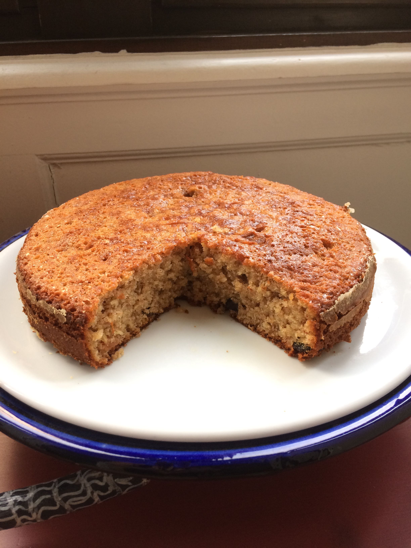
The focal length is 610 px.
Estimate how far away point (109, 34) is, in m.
0.43
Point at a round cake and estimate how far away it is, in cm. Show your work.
Position in the image: (194, 262)
Endpoints: (16, 271), (372, 259)
Span in the image = sqrt((372 - 16)**2 + (271 - 259)**2) = 356 px
Physical span ~ 20.3 cm
Depth = focal length * physical span / span in the image = 610 * 20.3 / 356 = 34.8 cm
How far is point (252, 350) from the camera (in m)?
0.33
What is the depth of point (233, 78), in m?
0.43
